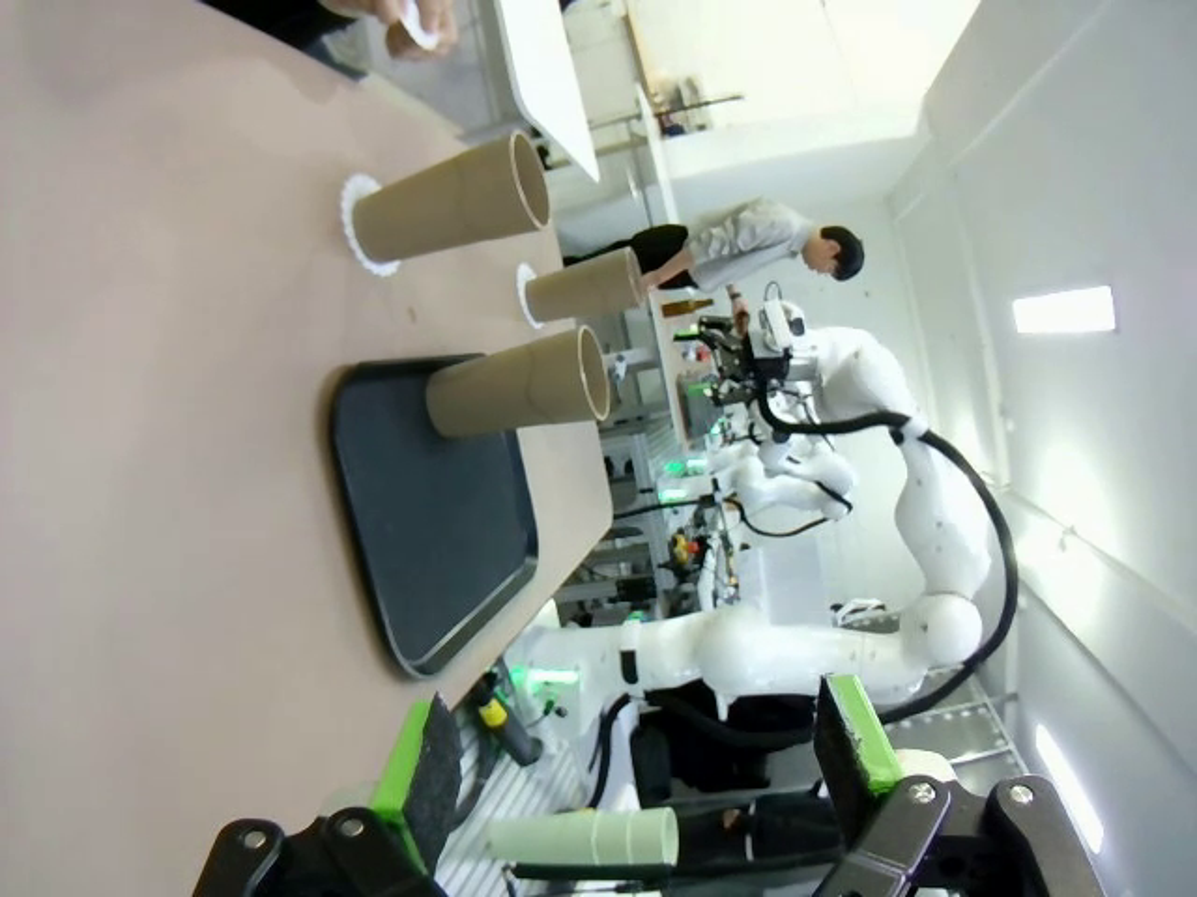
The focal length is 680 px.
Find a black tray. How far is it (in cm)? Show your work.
Location: (438, 509)
Edge pixels: (407, 361), (466, 641)
Apparent size = sqrt((466 - 407)^2 + (641 - 361)^2) = 286 px
True size ≈ 26.1 cm
Depth = focal length * true size / apparent size = 680 * 26.1 / 286 = 62.1 cm
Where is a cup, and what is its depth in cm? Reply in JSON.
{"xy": [489, 195], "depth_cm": 50.1}
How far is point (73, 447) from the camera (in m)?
0.27
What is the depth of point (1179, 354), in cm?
184.7
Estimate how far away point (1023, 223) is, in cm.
290.9
